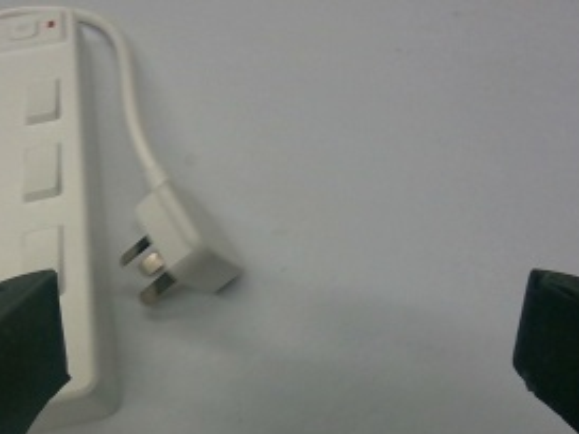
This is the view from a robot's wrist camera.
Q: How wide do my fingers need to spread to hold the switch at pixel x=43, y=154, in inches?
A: 0.5 in.
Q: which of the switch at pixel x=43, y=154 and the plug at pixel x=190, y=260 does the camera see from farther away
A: The switch.
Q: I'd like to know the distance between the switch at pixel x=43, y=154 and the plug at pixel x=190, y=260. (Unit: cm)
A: 8.5 cm.
